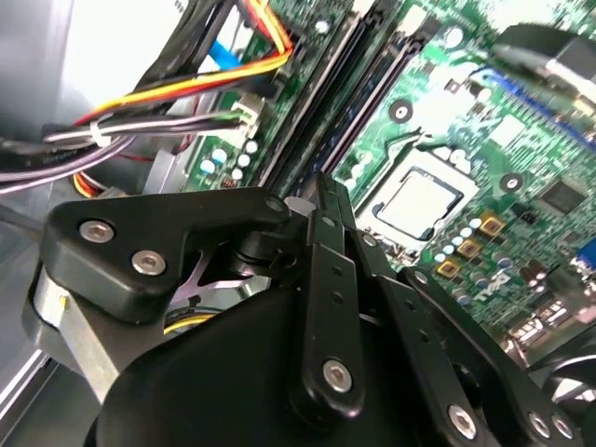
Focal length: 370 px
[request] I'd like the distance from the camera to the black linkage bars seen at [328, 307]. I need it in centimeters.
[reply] 8.0 cm
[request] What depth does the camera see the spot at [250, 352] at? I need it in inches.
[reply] 2.7 in
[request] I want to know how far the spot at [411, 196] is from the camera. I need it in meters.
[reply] 0.203 m
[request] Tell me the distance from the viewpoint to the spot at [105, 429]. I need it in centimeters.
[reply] 4.9 cm
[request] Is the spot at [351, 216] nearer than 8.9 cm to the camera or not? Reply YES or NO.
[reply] NO
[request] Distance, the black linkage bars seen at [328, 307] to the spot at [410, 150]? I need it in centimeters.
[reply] 13.4 cm
